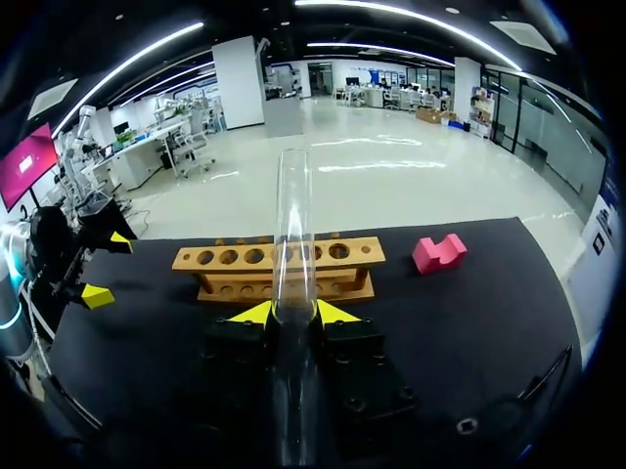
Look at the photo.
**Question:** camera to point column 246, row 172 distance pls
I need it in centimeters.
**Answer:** around 248.0 cm

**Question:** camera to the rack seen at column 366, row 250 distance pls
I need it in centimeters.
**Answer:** around 21.1 cm

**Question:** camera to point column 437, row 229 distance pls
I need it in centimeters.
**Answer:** around 33.6 cm

